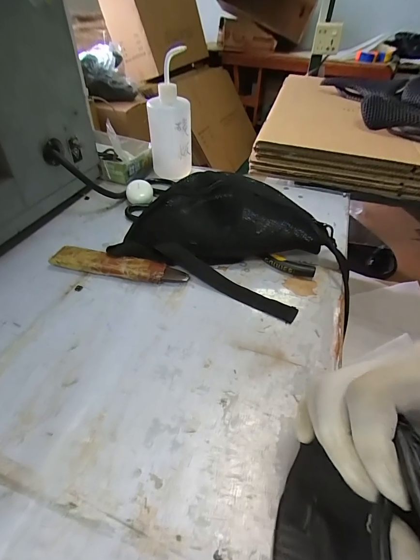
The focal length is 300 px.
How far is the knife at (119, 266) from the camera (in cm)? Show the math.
Edge pixels: (53, 254), (189, 279)
Actual span parallel to the image plane ≈ 18.8 cm
Span in the image = √((189 - 53)² + (279 - 254)²) = 138 px
Distance = focal length · actual span / span in the image = 300 · 18.8 / 138 = 40.9 cm
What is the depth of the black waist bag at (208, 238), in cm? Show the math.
Edge pixels: (115, 245), (345, 334)
Actual span parallel to the image plane ≈ 34.2 cm
Span in the image = √((345 - 115)² + (334 - 245)²) = 247 px
Distance = focal length · actual span / span in the image = 300 · 34.2 / 247 = 41.5 cm
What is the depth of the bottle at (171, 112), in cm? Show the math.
Edge pixels: (167, 51), (175, 181)
Actual span parallel to the image plane ≈ 24.6 cm
Span in the image = √((175 - 167)² + (181 - 51)²) = 130 px
Distance = focal length · actual span / span in the image = 300 · 24.6 / 130 = 56.8 cm
